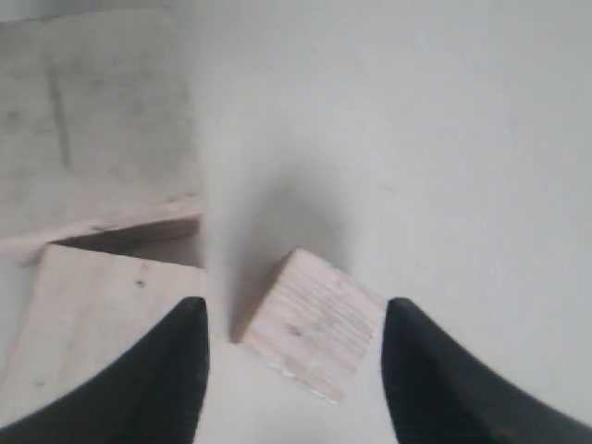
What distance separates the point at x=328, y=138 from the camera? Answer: 27.1 centimeters
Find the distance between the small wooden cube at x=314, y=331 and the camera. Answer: 19.2 centimeters
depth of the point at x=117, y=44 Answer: 17.5 centimeters
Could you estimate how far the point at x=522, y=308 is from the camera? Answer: 27.0 centimeters
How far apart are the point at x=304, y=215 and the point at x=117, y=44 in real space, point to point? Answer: 12.9 centimeters
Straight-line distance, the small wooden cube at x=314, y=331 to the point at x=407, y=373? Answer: 9.6 centimeters
